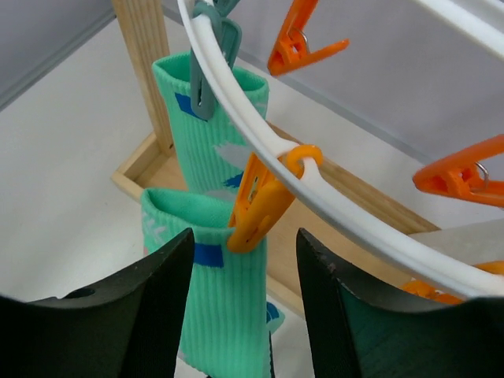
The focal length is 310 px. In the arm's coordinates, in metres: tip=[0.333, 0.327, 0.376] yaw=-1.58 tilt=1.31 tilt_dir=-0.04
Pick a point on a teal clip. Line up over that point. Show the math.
Teal clip: pixel (207, 100)
Spot straight below the gripper: (240, 244)
Error right in the image ≈ -0.022 m
Error up in the image ≈ 0.078 m
Image right, in the arm's axes = (cos(yaw), sin(yaw)) = (cos(-1.58), sin(-1.58)) = (-0.009, -1.000)
Image up, in the arm's axes = (-sin(yaw), cos(yaw)) = (1.000, -0.009)
Move = error right × image right + error up × image up = -0.022 × (-0.009, -1.000) + 0.078 × (1.000, -0.009) = (0.078, 0.021) m
Target = tip + move = (0.333, 0.327) + (0.078, 0.021) = (0.411, 0.348) m
Length of the move = √(0.078² + 0.021²) = 0.081 m
Lined up to begin with (within 0.02 m)? 0.081 ≥ 0.02, so no
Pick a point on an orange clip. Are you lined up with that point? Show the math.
Orange clip: pixel (291, 54)
Spot straight below the gripper: (240, 244)
Error right in the image ≈ 0.029 m
Error up in the image ≈ 0.115 m
Image right, in the arm's axes = (cos(yaw), sin(yaw)) = (cos(-1.58), sin(-1.58)) = (-0.009, -1.000)
Image up, in the arm's axes = (-sin(yaw), cos(yaw)) = (1.000, -0.009)
Move = error right × image right + error up × image up = 0.029 × (-0.009, -1.000) + 0.115 × (1.000, -0.009) = (0.115, -0.030) m
Target = tip + move = (0.333, 0.327) + (0.115, -0.030) = (0.448, 0.297) m
Length of the move = √(0.115² + (-0.030)²) = 0.119 m
Lined up (within 0.02 m)? 0.119 ≥ 0.02, so no
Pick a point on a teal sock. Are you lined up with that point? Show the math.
Teal sock: pixel (224, 342)
Spot straight below the gripper: (240, 244)
Error right in the image ≈ -0.005 m
Error up in the image ≈ -0.050 m
Image right, in the arm's axes = (cos(yaw), sin(yaw)) = (cos(-1.58), sin(-1.58)) = (-0.009, -1.000)
Image up, in the arm's axes = (-sin(yaw), cos(yaw)) = (1.000, -0.009)
Move = error right × image right + error up × image up = -0.005 × (-0.009, -1.000) + (-0.050) × (1.000, -0.009) = (-0.050, 0.005) m
Target = tip + move = (0.333, 0.327) + (-0.050, 0.005) = (0.283, 0.332) m
Length of the move = √((-0.050)² + 0.005²) = 0.050 m
Lined up (within 0.02 m)? 0.050 ≥ 0.02, so no
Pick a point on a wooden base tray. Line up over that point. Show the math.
Wooden base tray: pixel (147, 168)
Spot straight below the gripper: (240, 244)
Error right in the image ≈ -0.138 m
Error up in the image ≈ 0.215 m
Image right, in the arm's axes = (cos(yaw), sin(yaw)) = (cos(-1.58), sin(-1.58)) = (-0.009, -1.000)
Image up, in the arm's axes = (-sin(yaw), cos(yaw)) = (1.000, -0.009)
Move = error right × image right + error up × image up = -0.138 × (-0.009, -1.000) + 0.215 × (1.000, -0.009) = (0.216, 0.136) m
Target = tip + move = (0.333, 0.327) + (0.216, 0.136) = (0.549, 0.463) m
Length of the move = √(0.216² + 0.136²) = 0.255 m
Lined up to begin with (within 0.02 m)? 0.255 ≥ 0.02, so no
